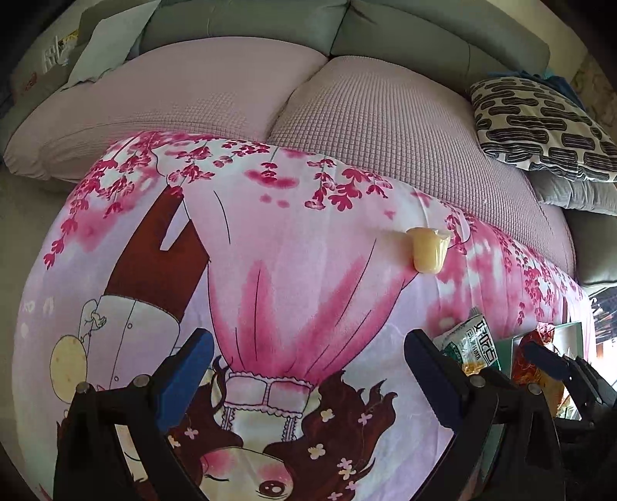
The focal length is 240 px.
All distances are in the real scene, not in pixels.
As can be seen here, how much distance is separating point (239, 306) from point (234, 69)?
0.49 meters

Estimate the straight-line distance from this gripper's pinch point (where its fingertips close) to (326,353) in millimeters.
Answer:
47

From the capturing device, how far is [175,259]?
16.5cm

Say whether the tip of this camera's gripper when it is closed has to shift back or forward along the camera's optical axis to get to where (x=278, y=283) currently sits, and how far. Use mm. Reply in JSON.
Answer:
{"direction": "forward", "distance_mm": 45}

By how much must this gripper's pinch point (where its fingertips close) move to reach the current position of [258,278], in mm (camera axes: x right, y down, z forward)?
(-36, -25, 43)

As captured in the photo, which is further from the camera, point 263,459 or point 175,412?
point 263,459

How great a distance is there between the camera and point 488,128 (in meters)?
0.29

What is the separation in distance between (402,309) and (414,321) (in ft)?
0.05

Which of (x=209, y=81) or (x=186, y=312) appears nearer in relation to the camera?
(x=186, y=312)

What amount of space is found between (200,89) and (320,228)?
1.198 ft

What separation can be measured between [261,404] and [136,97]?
557 mm

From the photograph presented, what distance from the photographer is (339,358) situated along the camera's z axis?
16.5 cm

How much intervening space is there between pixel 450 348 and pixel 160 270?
0.24 metres

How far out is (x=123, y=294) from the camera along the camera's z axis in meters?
0.14

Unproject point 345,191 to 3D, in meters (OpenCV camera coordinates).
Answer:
(0.037, -0.072, 0.223)

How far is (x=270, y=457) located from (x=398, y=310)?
0.510 feet

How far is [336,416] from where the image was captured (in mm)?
147

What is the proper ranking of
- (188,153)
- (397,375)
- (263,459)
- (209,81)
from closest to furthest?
(263,459) → (397,375) → (188,153) → (209,81)

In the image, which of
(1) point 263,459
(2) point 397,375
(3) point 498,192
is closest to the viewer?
(1) point 263,459

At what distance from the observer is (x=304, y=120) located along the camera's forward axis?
0.29 meters

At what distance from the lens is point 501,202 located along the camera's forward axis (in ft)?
0.90

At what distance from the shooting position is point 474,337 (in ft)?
0.53

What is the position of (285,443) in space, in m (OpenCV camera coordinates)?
(-0.016, 0.128, 0.135)

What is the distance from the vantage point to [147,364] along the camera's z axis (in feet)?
0.43

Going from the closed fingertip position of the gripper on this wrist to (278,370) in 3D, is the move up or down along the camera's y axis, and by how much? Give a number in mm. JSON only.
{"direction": "down", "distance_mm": 39}

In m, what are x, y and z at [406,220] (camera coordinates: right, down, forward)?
(0.100, -0.045, 0.222)

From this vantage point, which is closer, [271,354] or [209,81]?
[271,354]
